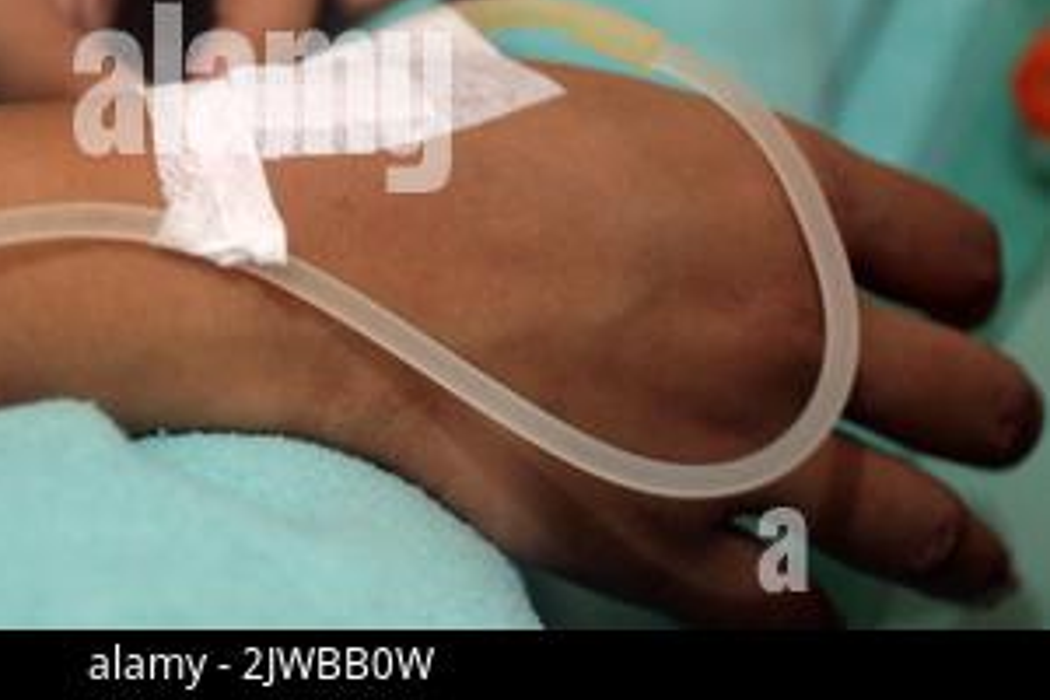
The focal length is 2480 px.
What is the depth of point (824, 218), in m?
0.316
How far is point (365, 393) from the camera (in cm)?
30.8
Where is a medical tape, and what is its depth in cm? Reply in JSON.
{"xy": [320, 124], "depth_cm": 30.7}
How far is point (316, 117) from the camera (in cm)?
30.7
